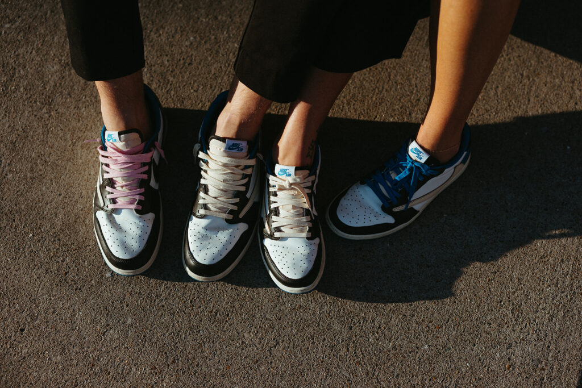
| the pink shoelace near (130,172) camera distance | 0.74 m |
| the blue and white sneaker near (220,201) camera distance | 0.75 m |
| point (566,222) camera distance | 0.81 m |
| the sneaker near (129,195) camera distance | 0.75 m |
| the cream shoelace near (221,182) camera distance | 0.73 m |
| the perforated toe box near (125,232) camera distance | 0.75 m |
